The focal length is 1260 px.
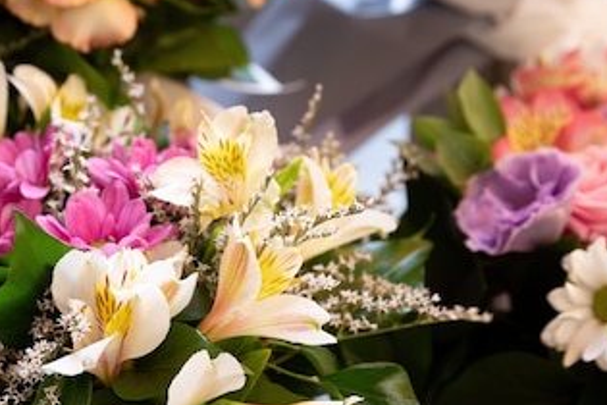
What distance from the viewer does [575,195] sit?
61cm

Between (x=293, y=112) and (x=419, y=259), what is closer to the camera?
(x=419, y=259)

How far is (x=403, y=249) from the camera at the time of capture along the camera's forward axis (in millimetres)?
593

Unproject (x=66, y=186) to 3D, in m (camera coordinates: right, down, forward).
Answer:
(-0.10, -0.01, 0.51)

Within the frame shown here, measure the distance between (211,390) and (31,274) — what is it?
9cm

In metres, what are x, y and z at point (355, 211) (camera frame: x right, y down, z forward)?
(0.02, 0.00, 0.51)

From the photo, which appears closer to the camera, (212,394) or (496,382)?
(212,394)

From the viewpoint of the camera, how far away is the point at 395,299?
1.74 ft

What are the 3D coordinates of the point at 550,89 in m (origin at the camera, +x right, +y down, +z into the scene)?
(0.14, -0.06, 0.71)

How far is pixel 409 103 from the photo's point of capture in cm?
85

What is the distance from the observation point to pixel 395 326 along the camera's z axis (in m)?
0.55

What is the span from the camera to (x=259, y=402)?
48 cm

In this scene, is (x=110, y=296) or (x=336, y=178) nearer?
(x=110, y=296)

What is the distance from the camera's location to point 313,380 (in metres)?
0.49

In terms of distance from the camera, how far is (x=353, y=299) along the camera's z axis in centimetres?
52

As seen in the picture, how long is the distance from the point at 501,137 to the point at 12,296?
0.30 metres

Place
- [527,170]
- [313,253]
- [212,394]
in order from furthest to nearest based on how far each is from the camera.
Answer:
[527,170]
[313,253]
[212,394]

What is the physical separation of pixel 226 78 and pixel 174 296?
13.2 inches

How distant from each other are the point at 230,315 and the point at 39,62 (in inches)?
10.3

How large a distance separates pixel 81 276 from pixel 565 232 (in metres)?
0.27

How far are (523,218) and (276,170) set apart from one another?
12 cm

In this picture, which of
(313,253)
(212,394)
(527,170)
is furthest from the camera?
(527,170)

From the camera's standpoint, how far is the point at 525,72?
2.41ft
